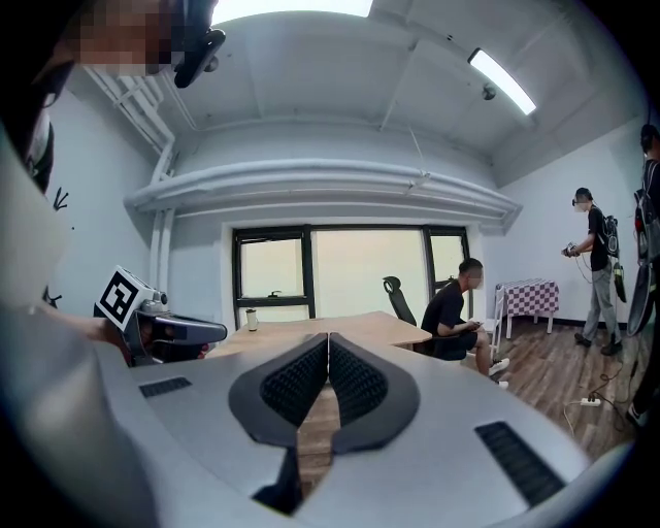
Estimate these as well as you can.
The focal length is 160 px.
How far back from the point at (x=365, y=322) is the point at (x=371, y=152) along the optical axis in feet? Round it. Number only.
1

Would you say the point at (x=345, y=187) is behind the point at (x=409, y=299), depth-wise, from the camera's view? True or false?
False.

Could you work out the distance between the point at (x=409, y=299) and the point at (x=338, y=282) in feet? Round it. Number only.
3

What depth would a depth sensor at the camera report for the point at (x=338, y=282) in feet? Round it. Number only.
6

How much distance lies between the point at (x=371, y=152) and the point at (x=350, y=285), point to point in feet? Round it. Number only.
5

